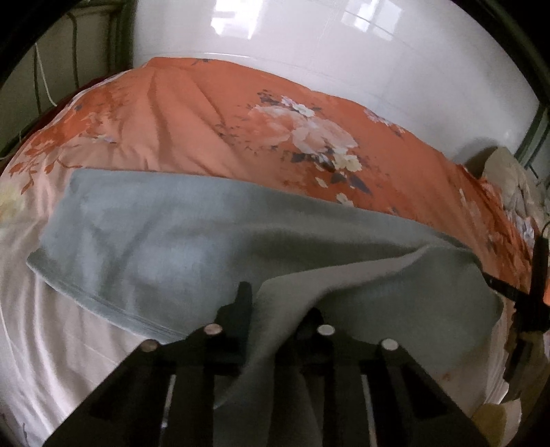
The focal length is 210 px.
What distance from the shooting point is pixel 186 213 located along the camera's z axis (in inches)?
7.44

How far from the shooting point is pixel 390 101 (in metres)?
0.54

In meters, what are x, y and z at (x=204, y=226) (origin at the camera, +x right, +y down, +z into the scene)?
(-0.057, -0.009, 0.186)

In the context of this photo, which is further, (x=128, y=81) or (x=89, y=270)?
(x=128, y=81)

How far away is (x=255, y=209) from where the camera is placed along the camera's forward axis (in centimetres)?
20.1

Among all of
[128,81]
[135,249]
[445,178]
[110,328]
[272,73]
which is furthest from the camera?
[272,73]

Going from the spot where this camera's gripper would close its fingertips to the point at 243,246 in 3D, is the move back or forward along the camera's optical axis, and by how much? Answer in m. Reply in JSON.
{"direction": "forward", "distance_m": 0.047}

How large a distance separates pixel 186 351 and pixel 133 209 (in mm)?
162

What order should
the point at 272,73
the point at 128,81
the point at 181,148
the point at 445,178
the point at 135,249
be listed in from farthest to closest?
the point at 272,73, the point at 445,178, the point at 128,81, the point at 181,148, the point at 135,249

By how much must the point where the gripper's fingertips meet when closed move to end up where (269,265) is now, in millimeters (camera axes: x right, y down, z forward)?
(2, -10, 42)

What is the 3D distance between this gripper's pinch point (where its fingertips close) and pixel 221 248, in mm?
64

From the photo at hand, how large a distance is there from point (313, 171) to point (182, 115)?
0.23m

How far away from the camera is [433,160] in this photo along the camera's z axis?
0.47 metres

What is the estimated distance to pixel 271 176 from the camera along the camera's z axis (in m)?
0.26

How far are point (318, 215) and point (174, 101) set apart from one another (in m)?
0.32

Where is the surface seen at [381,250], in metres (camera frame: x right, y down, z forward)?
(0.122, 0.016, 0.204)

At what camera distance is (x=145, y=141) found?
9.30 inches

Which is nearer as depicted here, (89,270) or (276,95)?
(89,270)

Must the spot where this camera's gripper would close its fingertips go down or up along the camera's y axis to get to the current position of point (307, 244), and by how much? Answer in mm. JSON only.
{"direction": "up", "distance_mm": 27}

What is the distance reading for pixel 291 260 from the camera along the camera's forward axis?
17.9 centimetres

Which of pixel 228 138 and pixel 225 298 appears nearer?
pixel 225 298

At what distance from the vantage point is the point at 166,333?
4.82 inches

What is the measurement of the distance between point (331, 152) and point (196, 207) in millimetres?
250

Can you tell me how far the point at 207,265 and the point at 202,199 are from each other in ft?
0.22

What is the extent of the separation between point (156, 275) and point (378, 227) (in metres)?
0.23

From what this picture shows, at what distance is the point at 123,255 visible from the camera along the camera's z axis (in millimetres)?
147

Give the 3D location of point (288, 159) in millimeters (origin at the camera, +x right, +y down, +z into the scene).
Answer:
(30, -110, 291)
